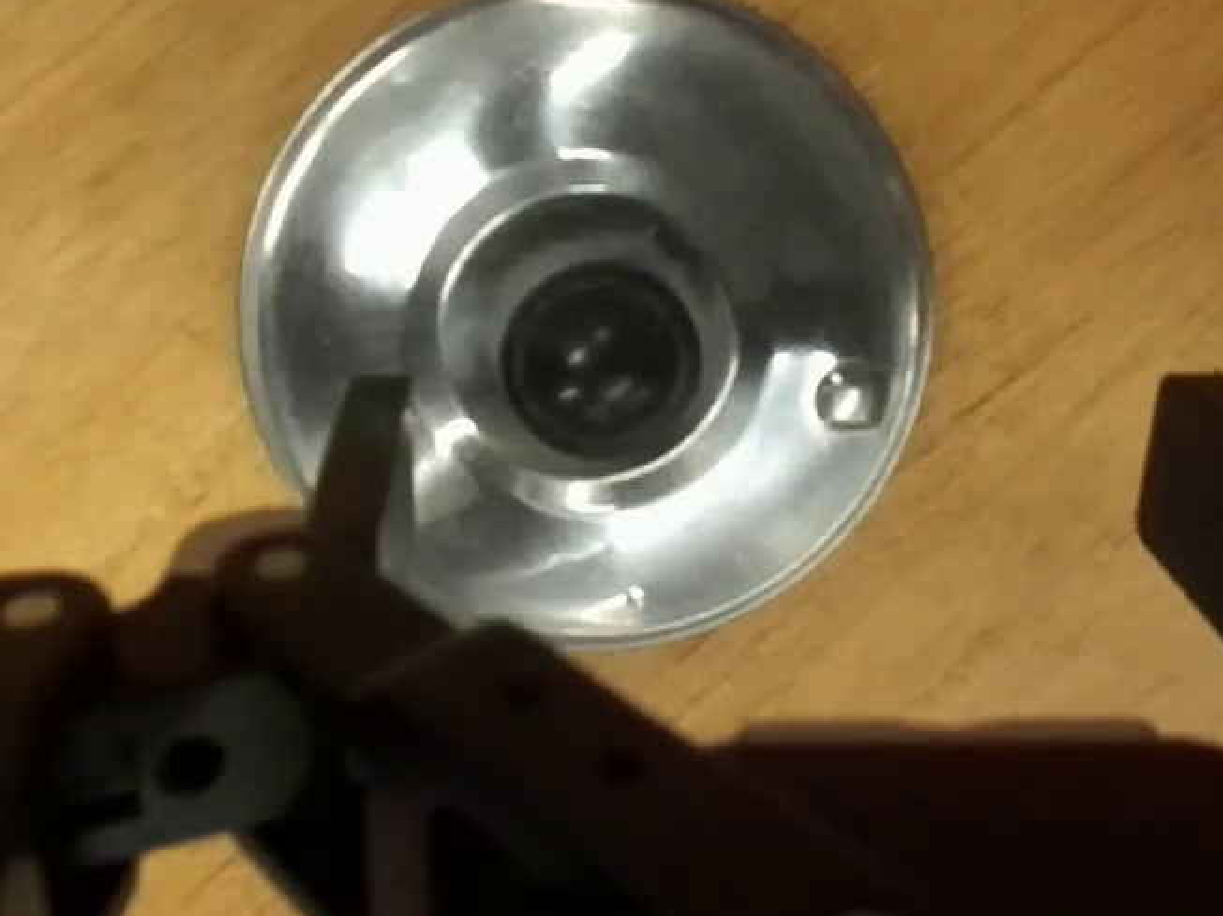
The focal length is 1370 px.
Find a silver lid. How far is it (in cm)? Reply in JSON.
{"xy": [587, 308], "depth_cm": 17.6}
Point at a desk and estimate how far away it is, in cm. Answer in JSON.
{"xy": [1027, 154], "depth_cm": 19.3}
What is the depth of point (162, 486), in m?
0.202
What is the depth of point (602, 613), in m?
0.195
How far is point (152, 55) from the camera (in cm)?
19.1
